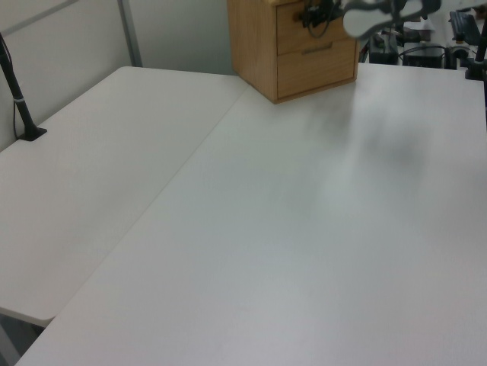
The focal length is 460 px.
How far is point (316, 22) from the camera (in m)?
1.432
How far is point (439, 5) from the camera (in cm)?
99.7
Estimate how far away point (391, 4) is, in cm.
105.2
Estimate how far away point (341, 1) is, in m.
1.240
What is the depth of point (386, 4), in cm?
106.0
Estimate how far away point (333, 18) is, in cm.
139.6
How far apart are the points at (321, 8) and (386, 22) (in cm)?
28.2
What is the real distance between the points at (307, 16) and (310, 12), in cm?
1.4
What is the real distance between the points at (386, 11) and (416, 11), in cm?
6.9
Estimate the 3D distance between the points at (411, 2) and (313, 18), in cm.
39.4
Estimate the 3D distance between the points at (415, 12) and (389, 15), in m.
0.061
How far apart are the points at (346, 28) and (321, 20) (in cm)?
27.1
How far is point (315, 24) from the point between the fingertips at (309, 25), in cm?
1.9
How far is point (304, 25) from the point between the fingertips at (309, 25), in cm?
3.0
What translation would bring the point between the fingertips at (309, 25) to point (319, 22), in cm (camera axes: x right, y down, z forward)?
2.7, -0.2, -2.2
